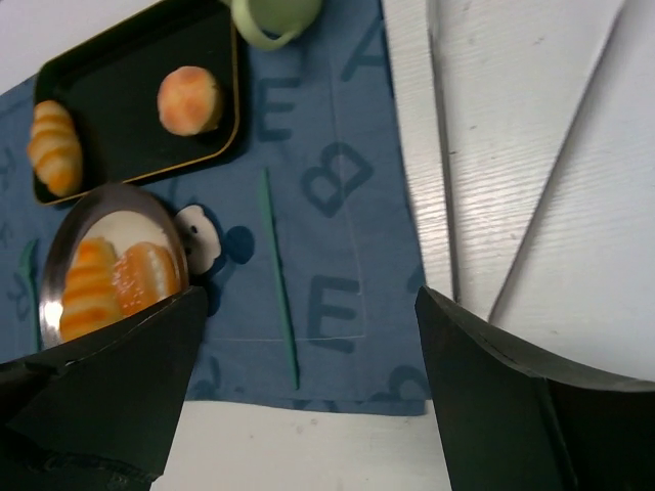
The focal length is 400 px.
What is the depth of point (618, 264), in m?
0.24
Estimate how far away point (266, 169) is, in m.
0.35
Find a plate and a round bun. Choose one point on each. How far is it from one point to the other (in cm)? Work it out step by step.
Plate: at (124, 214), depth ≈ 41.2 cm
Round bun: at (189, 97), depth ≈ 35.2 cm
Difference across the image ≈ 13.2 cm
Depth difference = 41.2 - 35.2 = 6.0 cm
Straight-line distance = sqrt(difference across the image^2 + depth difference^2) = sqrt(13.2^2 + 6.0^2) = 14.5 cm
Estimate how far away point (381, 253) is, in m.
0.30
